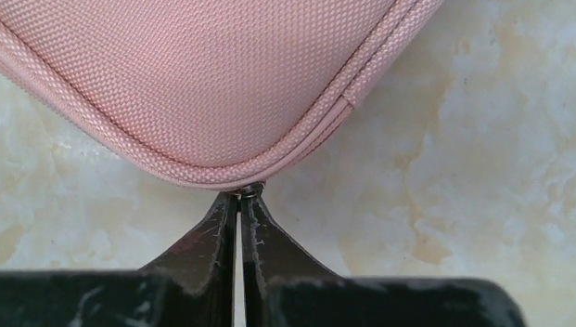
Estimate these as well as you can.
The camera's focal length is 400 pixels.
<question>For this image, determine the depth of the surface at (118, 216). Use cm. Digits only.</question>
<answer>21.5</answer>
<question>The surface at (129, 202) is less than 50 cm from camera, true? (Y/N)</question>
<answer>Y</answer>
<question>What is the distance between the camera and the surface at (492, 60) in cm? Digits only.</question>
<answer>20.4</answer>
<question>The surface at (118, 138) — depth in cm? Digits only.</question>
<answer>10.8</answer>
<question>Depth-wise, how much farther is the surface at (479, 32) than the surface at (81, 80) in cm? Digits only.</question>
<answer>9.7</answer>
